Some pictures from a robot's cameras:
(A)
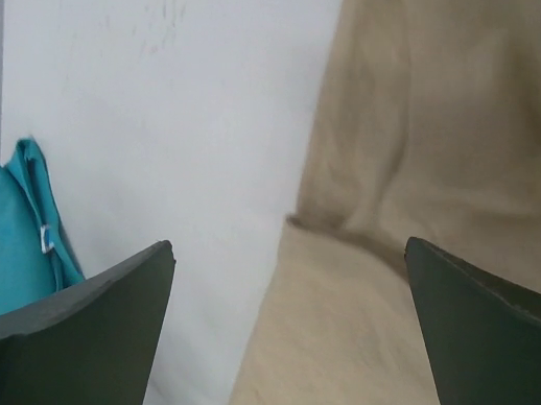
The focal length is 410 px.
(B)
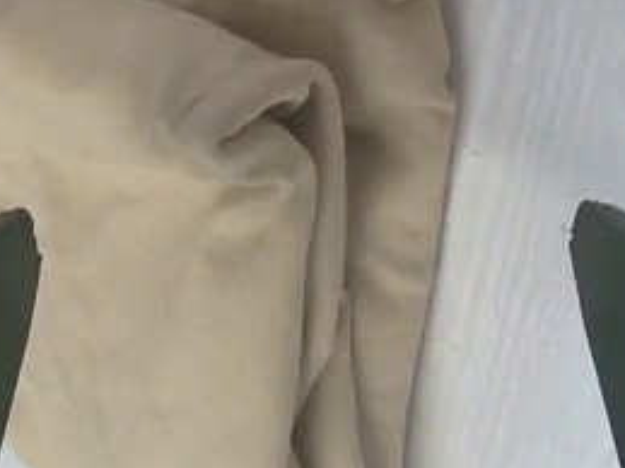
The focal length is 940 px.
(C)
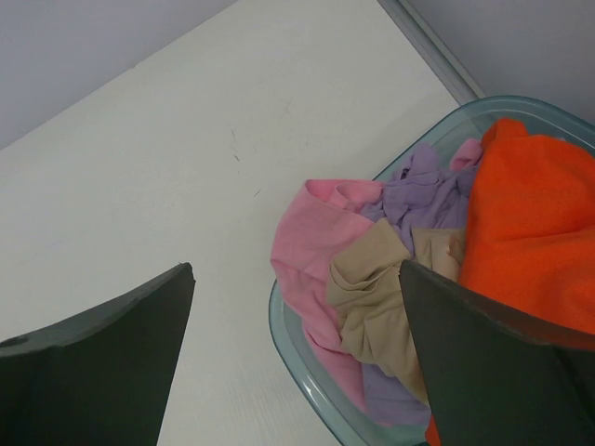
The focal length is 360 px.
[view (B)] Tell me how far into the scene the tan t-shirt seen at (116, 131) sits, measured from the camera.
Maybe 17 cm.
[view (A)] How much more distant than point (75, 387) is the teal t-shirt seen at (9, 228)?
36 cm, approximately.
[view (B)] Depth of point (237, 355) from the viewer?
Maybe 20 cm.
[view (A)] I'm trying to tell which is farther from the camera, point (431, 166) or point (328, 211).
point (328, 211)
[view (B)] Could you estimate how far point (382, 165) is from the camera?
Its depth is about 19 cm.
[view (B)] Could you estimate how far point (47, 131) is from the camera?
I'd say 19 cm.
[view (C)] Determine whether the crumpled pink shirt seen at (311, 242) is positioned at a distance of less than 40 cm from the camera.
yes
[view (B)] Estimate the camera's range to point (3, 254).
13 cm from the camera.
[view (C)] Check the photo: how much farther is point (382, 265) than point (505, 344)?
26 cm, approximately.
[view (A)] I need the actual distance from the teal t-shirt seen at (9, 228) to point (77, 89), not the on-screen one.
I'd say 18 cm.
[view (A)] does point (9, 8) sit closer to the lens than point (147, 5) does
no
